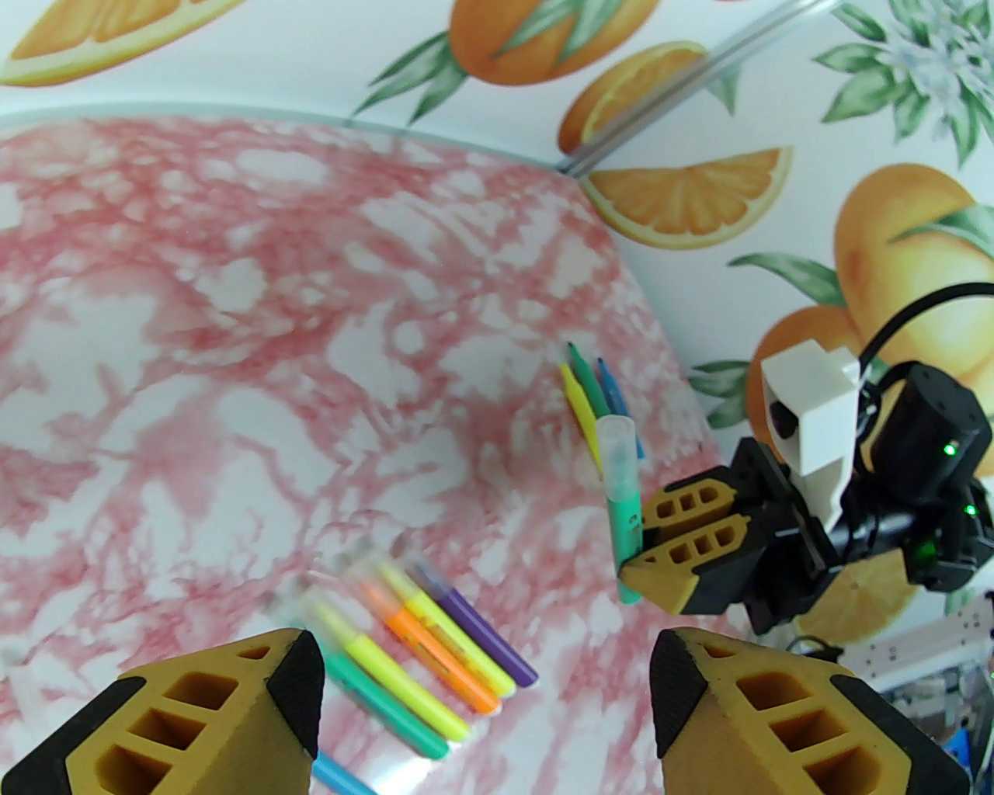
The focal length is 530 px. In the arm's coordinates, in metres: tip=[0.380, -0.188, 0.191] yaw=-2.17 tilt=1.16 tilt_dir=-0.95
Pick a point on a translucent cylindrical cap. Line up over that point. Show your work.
Translucent cylindrical cap: pixel (616, 432)
Spot straight below the gripper: (225, 654)
Offset right in the image ~ 0.089 m
Offset up in the image ~ 0.084 m
Image right, in the arm's axes = (cos(yaw), sin(yaw)) = (cos(-2.17), sin(-2.17)) = (-0.564, -0.826)
Image up, in the arm's axes = (-sin(yaw), cos(yaw)) = (0.826, -0.564)
Move = offset right * image right + offset up * image up = 0.089 * (-0.564, -0.826) + 0.084 * (0.826, -0.564) = (0.019, -0.121) m
Goal = tip + move = (0.380, -0.188) + (0.019, -0.121) = (0.399, -0.309) m
Distance to move = sqrt(0.019**2 + (-0.121)**2) = 0.122 m
Lined up to begin with (within 0.02 m)? 0.122 >= 0.02, so no
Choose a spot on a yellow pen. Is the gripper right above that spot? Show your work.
Yellow pen: pixel (575, 393)
Spot straight below the gripper: (225, 654)
Offset right in the image ~ 0.273 m
Offset up in the image ~ 0.255 m
Image right, in the arm's axes = (cos(yaw), sin(yaw)) = (cos(-2.17), sin(-2.17)) = (-0.564, -0.826)
Image up, in the arm's axes = (-sin(yaw), cos(yaw)) = (0.826, -0.564)
Move = offset right * image right + offset up * image up = 0.273 * (-0.564, -0.826) + 0.255 * (0.826, -0.564) = (0.057, -0.369) m
Goal = tip + move = (0.380, -0.188) + (0.057, -0.369) = (0.437, -0.557) m
Distance to move = sqrt(0.057**2 + (-0.369)**2) = 0.373 m
Lined up (within 0.02 m)? 0.373 >= 0.02, so no
